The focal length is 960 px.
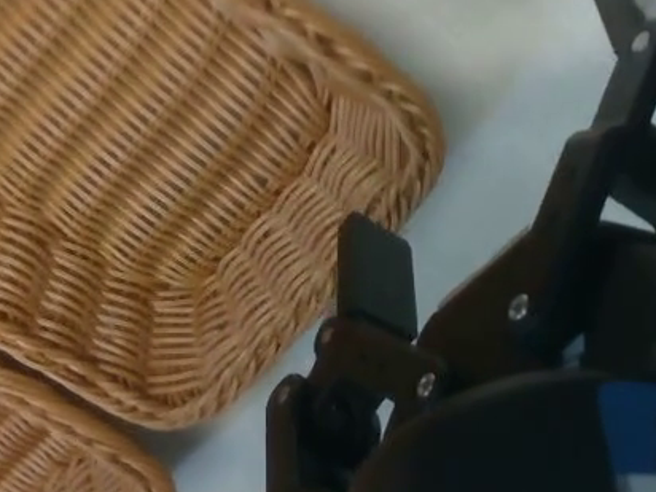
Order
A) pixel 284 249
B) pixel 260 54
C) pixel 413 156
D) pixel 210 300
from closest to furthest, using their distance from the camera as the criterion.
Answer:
pixel 413 156
pixel 260 54
pixel 284 249
pixel 210 300

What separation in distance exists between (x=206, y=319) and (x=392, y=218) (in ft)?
0.360

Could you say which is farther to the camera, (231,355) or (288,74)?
(231,355)

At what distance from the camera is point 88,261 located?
16.88 inches

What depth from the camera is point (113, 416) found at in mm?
441

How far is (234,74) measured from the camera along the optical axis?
1.256 feet

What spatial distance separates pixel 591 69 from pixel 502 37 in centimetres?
4.0

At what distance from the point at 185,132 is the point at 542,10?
0.493 ft

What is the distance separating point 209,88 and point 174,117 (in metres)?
0.019

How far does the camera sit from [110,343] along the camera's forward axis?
16.51 inches

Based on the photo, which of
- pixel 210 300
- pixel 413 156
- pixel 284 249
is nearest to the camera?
pixel 413 156

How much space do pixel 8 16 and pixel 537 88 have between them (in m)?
0.208

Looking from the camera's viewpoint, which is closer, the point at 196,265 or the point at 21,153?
the point at 21,153

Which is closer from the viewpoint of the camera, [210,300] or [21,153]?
[21,153]

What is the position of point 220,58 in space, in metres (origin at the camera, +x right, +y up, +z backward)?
(-0.042, 0.073, -0.380)

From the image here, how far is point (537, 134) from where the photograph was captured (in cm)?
41.0

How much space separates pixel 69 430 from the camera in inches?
16.73

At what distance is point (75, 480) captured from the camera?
51.3cm

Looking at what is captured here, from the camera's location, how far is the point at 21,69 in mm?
382

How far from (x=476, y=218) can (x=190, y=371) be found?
144 mm

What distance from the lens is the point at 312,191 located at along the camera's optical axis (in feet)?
1.317

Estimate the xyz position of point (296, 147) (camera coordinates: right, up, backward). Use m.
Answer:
(-0.013, 0.041, -0.400)

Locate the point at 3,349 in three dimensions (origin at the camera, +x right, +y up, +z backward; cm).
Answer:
(-13.0, -4.2, -39.7)
